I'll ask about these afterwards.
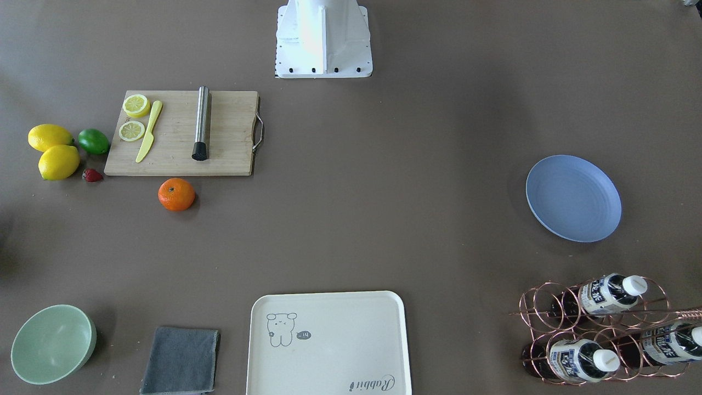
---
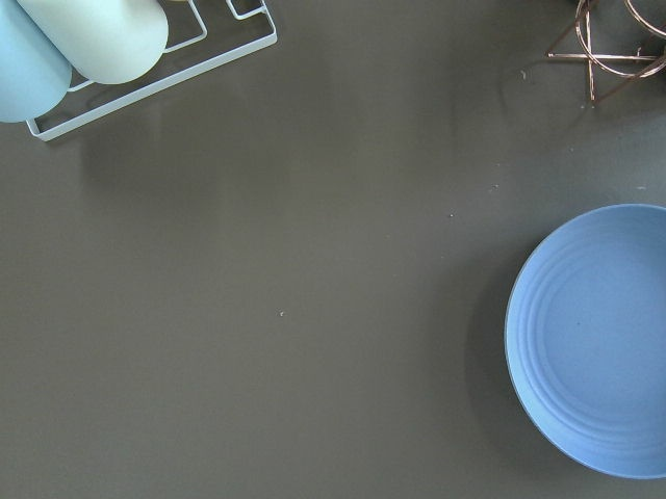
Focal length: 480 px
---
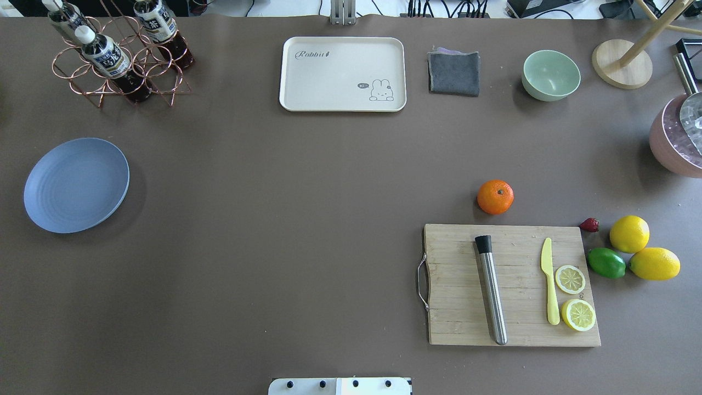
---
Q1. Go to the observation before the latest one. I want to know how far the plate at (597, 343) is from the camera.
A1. 42.0 centimetres.

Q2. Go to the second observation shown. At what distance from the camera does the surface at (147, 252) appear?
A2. 41.5 centimetres.

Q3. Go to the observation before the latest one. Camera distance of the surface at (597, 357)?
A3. 41.9 centimetres.

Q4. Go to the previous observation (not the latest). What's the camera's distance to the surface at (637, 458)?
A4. 40.0 centimetres.

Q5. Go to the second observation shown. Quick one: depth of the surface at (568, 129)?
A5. 43.6 centimetres.

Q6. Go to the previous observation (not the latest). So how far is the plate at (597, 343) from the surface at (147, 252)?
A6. 39.7 centimetres.

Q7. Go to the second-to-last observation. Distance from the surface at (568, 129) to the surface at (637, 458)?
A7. 28.8 centimetres.

